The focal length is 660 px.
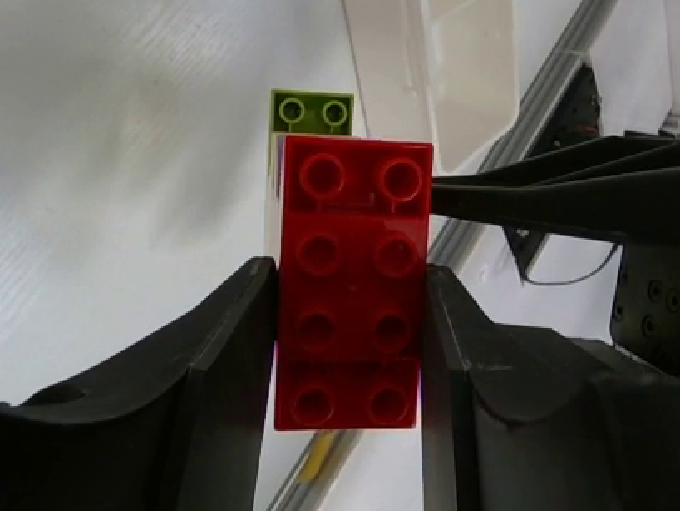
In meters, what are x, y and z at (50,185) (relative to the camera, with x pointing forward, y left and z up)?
(0.280, 0.123, 0.030)

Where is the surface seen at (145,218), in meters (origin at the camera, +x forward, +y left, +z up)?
(0.320, 0.094, 0.018)

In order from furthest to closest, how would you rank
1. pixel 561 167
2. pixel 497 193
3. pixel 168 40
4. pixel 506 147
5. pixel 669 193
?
pixel 506 147
pixel 168 40
pixel 561 167
pixel 497 193
pixel 669 193

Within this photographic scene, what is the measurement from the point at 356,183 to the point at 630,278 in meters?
0.099

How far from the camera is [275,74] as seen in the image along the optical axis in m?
0.352

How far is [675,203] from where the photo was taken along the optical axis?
0.417ft

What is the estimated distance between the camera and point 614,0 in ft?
2.071

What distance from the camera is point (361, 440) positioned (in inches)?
20.12

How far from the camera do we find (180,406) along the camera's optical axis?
8.0 centimetres

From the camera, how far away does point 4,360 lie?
0.290 metres

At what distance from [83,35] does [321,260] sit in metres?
0.193

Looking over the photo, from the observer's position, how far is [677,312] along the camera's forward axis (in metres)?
0.167

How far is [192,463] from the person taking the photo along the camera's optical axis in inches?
3.27

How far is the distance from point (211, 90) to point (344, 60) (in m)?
0.099

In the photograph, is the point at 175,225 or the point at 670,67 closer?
the point at 175,225

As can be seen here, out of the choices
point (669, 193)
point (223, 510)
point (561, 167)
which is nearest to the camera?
point (223, 510)

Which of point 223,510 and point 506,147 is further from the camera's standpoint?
point 506,147

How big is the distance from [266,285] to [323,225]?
0.017 meters

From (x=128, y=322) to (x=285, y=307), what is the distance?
0.703ft

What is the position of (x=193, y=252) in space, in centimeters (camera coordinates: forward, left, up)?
(34.8, 7.7, 0.2)

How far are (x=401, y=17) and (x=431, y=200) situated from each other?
219 mm

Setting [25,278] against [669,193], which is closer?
[669,193]

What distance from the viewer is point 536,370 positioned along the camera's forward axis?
8.6 centimetres
